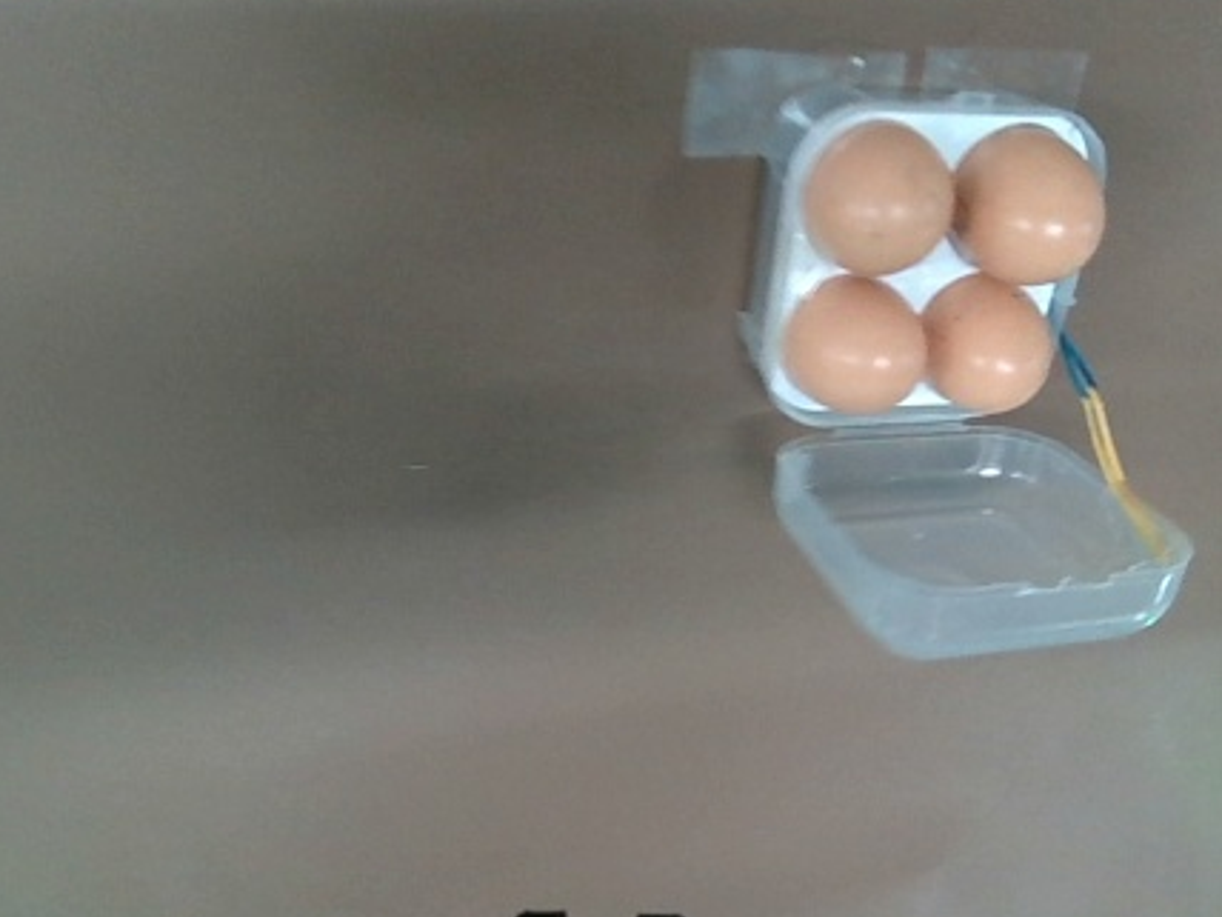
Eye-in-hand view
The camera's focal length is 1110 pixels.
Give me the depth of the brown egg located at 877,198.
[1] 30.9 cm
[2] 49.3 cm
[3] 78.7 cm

[1] 30.9 cm

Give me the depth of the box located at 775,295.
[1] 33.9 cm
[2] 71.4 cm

[1] 33.9 cm

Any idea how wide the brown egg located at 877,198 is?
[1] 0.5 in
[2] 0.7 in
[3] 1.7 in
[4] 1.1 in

[3] 1.7 in

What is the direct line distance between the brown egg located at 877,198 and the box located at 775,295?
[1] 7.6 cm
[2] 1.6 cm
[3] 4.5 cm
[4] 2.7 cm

[3] 4.5 cm

